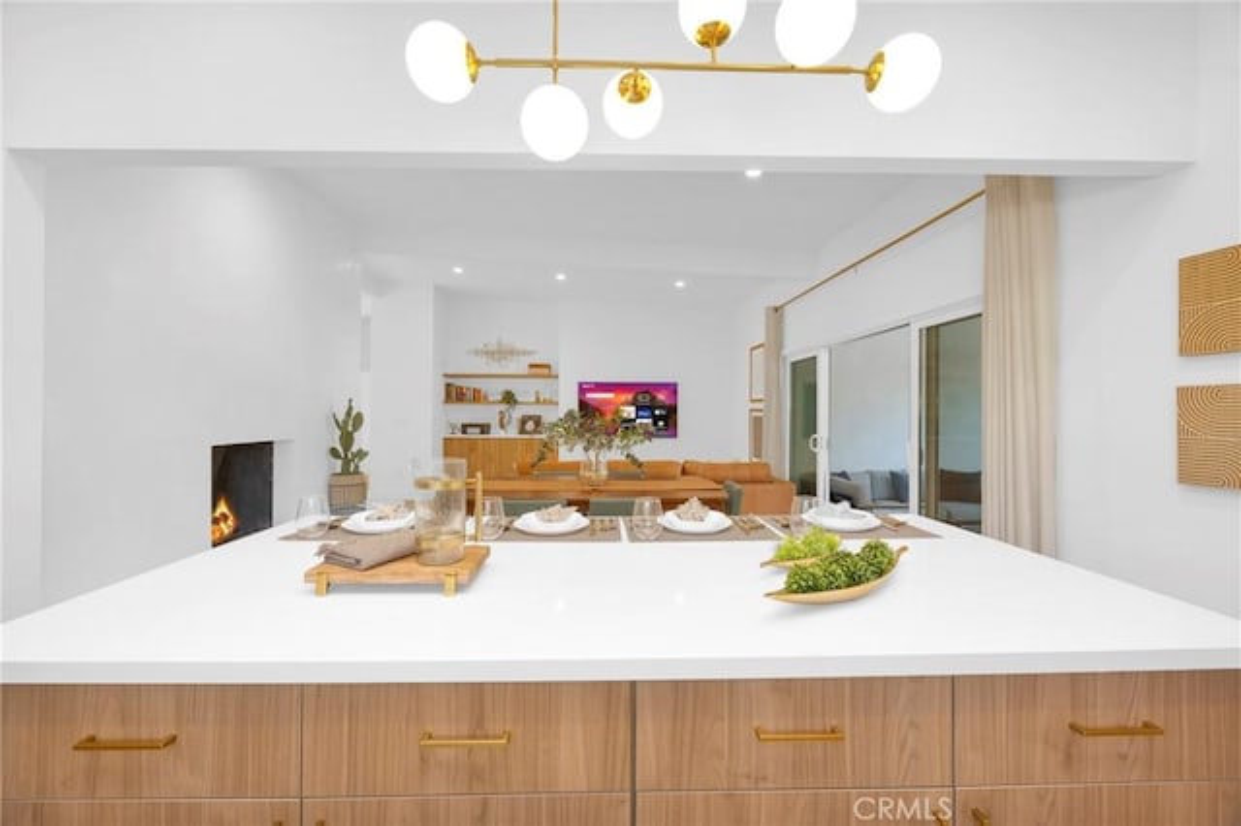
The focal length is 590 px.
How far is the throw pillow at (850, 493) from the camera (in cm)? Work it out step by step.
Edge pixels: (829, 486), (870, 498)
Real size ≈ 36.0 cm
Size in the image = √((870 − 829)² + (498 − 486)²) = 43 px
Distance from the camera = focal length × real size / size in the image = 590 × 36.0 / 43 = 494.0 cm
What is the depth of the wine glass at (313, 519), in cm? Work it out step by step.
Edge pixels: (313, 494), (313, 538)
Real size ≈ 13.3 cm
Size in the image = 538 − 494 = 44 px
Distance from the camera = focal length × real size / size in the image = 590 × 13.3 / 44 = 178.3 cm
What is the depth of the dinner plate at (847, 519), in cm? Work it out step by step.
Edge pixels: (804, 516), (880, 524)
Real size ≈ 25.3 cm
Size in the image = √((880 − 804)² + (524 − 516)²) = 76 px
Distance from the camera = focal length × real size / size in the image = 590 × 25.3 / 76 = 196.4 cm
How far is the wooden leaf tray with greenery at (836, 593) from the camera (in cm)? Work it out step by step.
Edge pixels: (766, 597), (909, 546)
Real size ≈ 29.6 cm
Size in the image = √((909 − 766)² + (597 − 546)²) = 152 px
Distance from the camera = focal length × real size / size in the image = 590 × 29.6 / 152 = 114.9 cm
